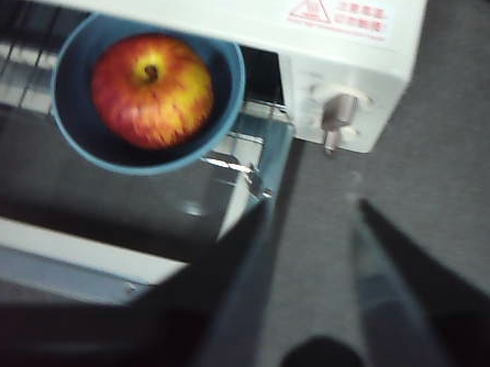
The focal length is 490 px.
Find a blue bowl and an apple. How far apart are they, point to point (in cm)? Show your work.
Blue bowl: at (80, 124), depth ≈ 28.9 cm
Apple: at (151, 82), depth ≈ 28.8 cm
Difference across the image ≈ 4.7 cm
Depth difference = 28.9 − 28.8 = 0.1 cm
Total distance = √(difference across the image² + depth difference²) = √(4.7² + 0.1²) = 4.7 cm
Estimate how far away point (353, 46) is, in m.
0.206
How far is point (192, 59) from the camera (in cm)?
30.3
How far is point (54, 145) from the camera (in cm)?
43.3
